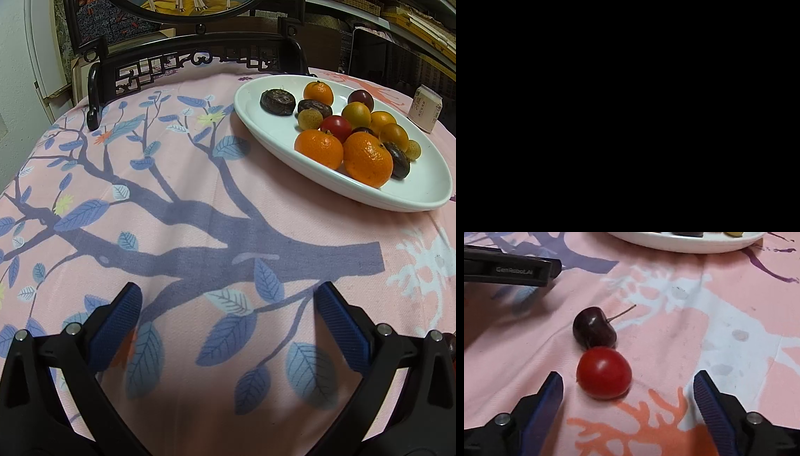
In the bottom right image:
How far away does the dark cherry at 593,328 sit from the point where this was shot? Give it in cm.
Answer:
Estimated at 14.2 centimeters.
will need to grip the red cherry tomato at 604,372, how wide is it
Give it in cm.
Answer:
About 3.1 centimeters, judging by the image.
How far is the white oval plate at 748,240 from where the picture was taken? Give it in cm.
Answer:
It's 19.4 centimeters away.
